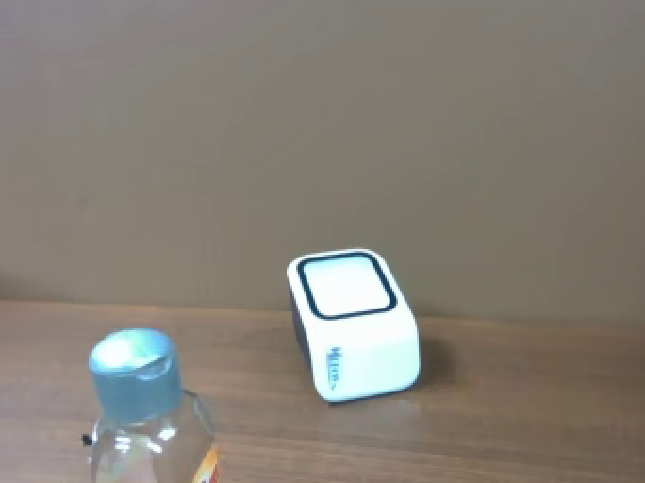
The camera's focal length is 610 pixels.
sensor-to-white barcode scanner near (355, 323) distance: 483 millimeters
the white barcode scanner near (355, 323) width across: 93 millimeters
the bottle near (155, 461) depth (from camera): 227 millimeters
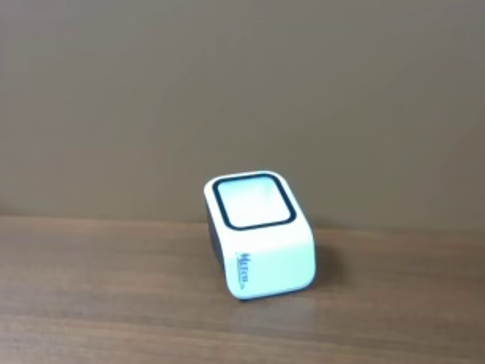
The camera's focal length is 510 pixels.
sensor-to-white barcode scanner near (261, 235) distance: 482 millimeters
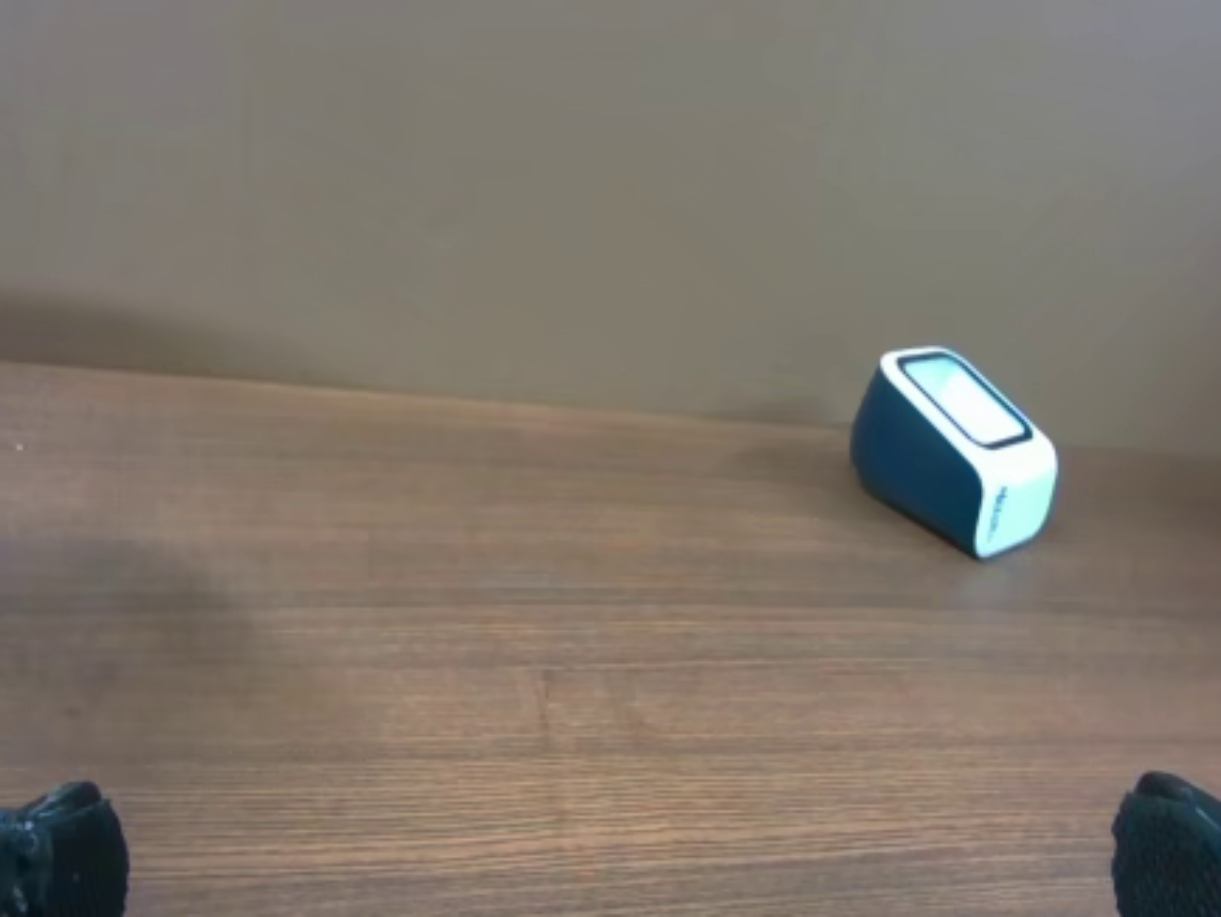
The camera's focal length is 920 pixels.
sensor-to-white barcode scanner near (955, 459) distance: 533 millimeters
